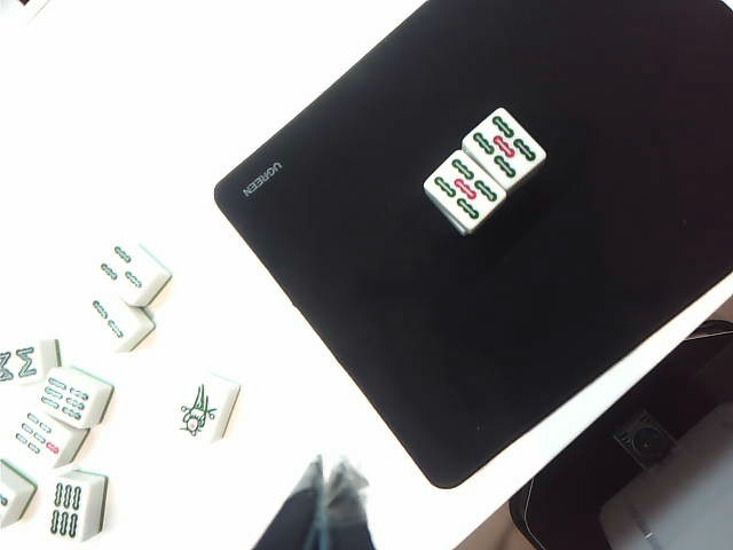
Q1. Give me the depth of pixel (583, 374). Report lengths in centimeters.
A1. Approx. 34.8 centimeters.

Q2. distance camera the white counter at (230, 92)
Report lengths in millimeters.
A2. Approx. 414 millimeters.

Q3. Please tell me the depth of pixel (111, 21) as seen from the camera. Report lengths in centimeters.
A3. Approx. 43.9 centimeters.

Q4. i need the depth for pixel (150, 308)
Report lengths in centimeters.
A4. Approx. 41.0 centimeters.

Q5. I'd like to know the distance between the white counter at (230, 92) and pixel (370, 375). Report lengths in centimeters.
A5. Approx. 24.7 centimeters.

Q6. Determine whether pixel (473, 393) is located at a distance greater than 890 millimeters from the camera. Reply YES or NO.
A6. NO.

